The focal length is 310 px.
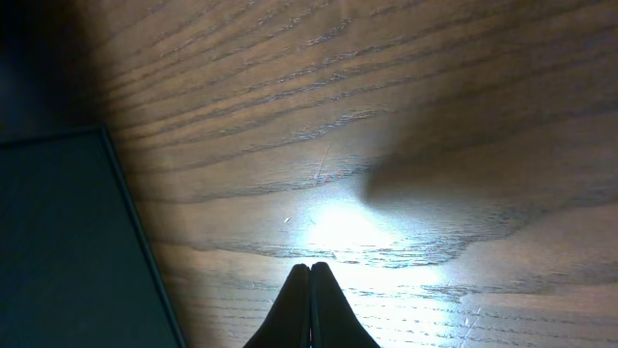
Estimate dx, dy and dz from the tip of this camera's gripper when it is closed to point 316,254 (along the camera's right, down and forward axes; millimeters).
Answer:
(4, -1, 35)

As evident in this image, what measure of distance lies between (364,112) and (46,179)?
0.14 metres

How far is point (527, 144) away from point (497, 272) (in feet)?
0.14

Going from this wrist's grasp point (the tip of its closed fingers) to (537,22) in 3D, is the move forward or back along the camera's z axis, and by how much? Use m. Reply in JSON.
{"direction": "back", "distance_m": 0.017}

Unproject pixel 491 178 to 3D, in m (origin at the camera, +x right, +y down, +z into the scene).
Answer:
(0.055, 0.002, 0.093)

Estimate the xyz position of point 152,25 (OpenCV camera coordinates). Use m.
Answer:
(-0.065, -0.062, 0.131)

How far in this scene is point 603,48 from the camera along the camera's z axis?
0.245 ft

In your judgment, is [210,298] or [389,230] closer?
[389,230]

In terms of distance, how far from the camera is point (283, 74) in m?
0.11

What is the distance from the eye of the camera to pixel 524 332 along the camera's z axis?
0.335 ft

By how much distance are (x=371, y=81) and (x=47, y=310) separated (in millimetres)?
162

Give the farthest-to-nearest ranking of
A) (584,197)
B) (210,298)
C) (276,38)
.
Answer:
(210,298) → (276,38) → (584,197)

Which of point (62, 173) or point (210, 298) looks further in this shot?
point (210, 298)

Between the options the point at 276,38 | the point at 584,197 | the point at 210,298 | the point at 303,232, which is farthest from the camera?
the point at 210,298

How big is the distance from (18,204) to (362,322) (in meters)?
0.15

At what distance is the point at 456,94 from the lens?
91 mm

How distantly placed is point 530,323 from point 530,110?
0.226ft

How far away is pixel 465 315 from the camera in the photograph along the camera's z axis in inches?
4.31

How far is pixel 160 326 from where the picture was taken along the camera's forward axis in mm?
176

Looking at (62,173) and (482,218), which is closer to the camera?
(482,218)

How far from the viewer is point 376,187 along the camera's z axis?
0.11 meters

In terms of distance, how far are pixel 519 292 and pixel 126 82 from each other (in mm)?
181

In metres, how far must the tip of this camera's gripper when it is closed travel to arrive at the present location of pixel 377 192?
0.04

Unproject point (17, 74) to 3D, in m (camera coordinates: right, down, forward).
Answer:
(-0.172, -0.058, 0.186)

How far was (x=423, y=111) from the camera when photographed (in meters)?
0.10

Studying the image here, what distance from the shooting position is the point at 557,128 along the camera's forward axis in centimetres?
8.3

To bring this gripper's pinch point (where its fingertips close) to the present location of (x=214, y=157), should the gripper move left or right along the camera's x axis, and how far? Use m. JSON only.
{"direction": "left", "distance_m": 0.040}
